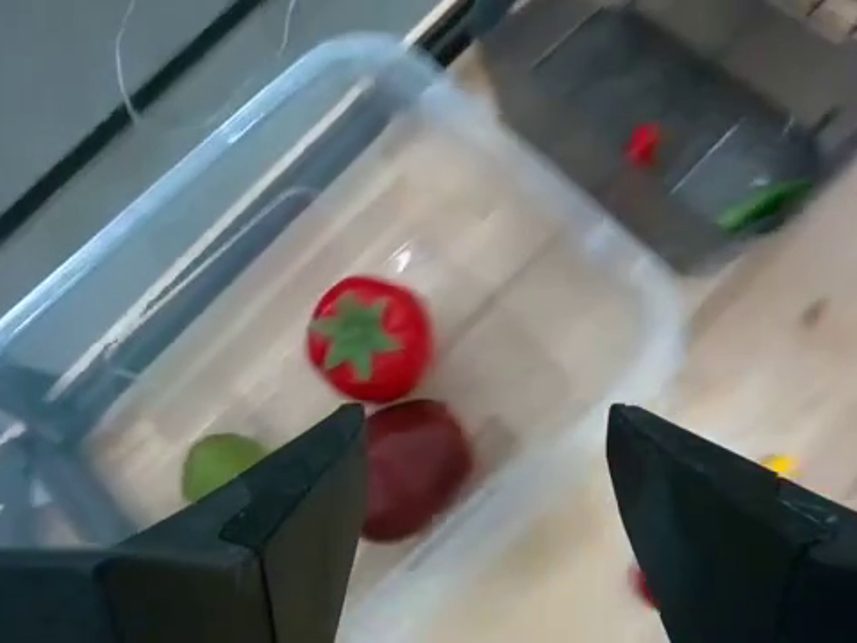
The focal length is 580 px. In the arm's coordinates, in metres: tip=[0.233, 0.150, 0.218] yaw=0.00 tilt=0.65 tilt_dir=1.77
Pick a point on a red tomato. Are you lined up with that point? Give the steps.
Red tomato: pixel (370, 340)
Where the gripper would land if lowered straight down: (518, 475)
Gap right in the picture ≈ -0.069 m
Gap up in the picture ≈ 0.064 m
Picture right, in the arm's axes = (cos(yaw), sin(yaw)) = (cos(0.00), sin(0.00)) = (1.000, 0.000)
Picture up, in the arm's axes = (-sin(yaw), cos(yaw)) = (0.000, 1.000)
Move = gap right × picture right + gap up × picture up = -0.069 × (1.000, 0.000) + 0.064 × (0.000, 1.000) = (-0.069, 0.064) m
New position = tip + move = (0.233, 0.150) + (-0.069, 0.064) = (0.164, 0.214) m
Length of the move = √((-0.069)² + 0.064²) = 0.094 m
Lined up (within 0.02 m)? 0.094 ≥ 0.02, so no
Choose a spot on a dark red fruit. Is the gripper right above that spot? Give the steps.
Dark red fruit: pixel (416, 468)
Where the gripper would land if lowered straight down: (518, 475)
Gap right in the picture ≈ -0.046 m
Gap up in the picture ≈ 0.001 m
Picture right, in the arm's axes = (cos(yaw), sin(yaw)) = (cos(0.00), sin(0.00)) = (1.000, 0.000)
Picture up, in the arm's axes = (-sin(yaw), cos(yaw)) = (0.000, 1.000)
Move = gap right × picture right + gap up × picture up = -0.046 × (1.000, 0.000) + 0.001 × (0.000, 1.000) = (-0.046, 0.001) m
New position = tip + move = (0.233, 0.150) + (-0.046, 0.001) = (0.187, 0.151) m
Length of the move = √((-0.046)² + 0.001²) = 0.046 m
Lined up (within 0.02 m)? 0.046 ≥ 0.02, so no
